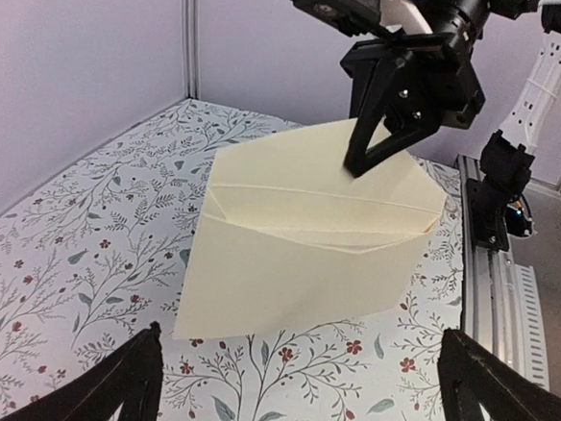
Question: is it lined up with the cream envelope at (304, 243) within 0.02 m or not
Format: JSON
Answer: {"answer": false}

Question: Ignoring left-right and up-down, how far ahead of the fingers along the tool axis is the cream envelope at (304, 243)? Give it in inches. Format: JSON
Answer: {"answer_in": 4.1}

